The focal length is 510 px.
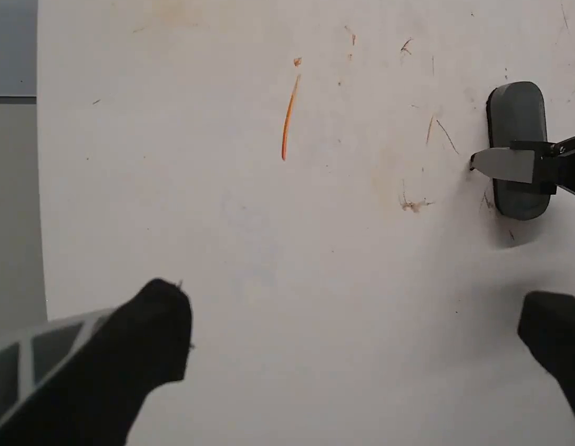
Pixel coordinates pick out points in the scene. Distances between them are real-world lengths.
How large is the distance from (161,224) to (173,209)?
0.039 feet

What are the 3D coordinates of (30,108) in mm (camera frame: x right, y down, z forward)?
(-273, -117, 539)

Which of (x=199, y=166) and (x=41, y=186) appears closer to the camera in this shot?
(x=41, y=186)

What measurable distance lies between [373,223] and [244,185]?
0.366 feet

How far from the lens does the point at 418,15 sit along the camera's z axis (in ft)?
1.289

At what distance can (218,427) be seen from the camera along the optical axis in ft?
1.210

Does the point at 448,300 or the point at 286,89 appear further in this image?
the point at 448,300

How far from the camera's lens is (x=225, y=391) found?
36.8 centimetres

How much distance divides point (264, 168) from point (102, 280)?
0.125m

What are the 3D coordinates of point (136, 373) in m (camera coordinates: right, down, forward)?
(-0.026, 0.026, 0.092)

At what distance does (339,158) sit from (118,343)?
1.011 ft

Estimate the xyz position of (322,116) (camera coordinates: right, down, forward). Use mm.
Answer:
(25, -77, 371)

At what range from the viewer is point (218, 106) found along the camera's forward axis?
33.9 centimetres

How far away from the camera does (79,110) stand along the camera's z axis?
0.306m

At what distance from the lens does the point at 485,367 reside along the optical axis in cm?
47.2

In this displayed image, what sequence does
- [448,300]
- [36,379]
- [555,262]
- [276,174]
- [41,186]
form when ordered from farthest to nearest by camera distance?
[555,262]
[448,300]
[276,174]
[41,186]
[36,379]

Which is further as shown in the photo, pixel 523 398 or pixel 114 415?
pixel 523 398

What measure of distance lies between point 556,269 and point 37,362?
0.526m

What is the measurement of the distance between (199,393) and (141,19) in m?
0.248

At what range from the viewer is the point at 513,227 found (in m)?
0.465

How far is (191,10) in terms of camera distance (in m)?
0.323

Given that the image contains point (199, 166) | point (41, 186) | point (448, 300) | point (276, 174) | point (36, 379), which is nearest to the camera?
point (36, 379)

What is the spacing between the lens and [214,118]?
339 mm
